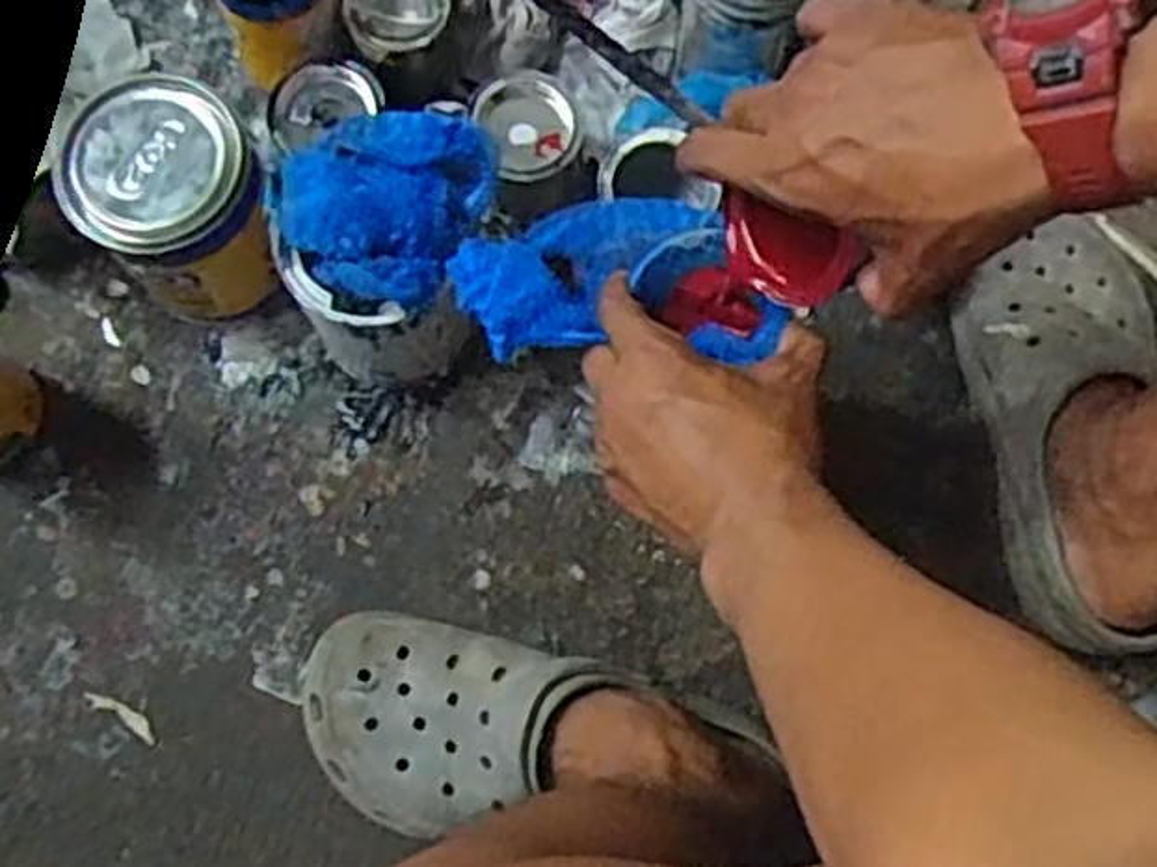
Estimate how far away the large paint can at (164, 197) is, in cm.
69.2
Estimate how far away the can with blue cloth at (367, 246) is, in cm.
67.2
